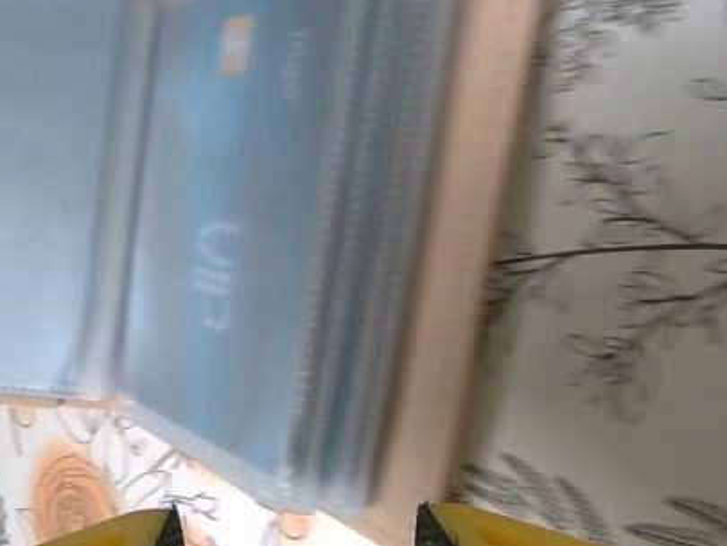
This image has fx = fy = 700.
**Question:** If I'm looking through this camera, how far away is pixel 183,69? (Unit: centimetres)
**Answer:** It's about 14.1 cm away.

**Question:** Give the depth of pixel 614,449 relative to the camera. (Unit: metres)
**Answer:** 0.114 m or so.

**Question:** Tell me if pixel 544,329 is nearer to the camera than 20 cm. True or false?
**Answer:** True

